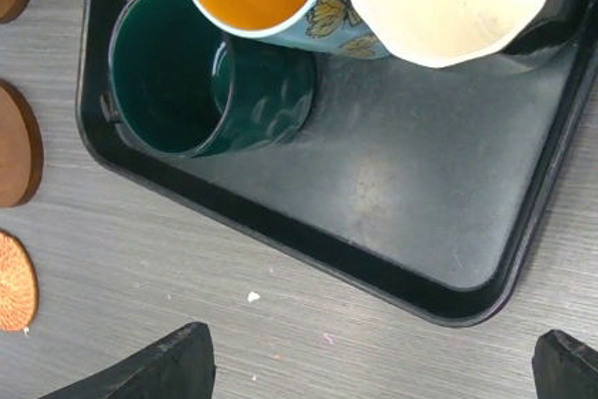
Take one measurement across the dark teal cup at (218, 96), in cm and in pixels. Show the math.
Actual span ≈ 11.0 cm
Edges: (111, 43), (293, 134)
Apparent span = √((293 - 111)² + (134 - 43)²) = 203 px
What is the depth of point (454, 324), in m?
0.34
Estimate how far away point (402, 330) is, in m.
0.38
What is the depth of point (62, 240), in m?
0.51
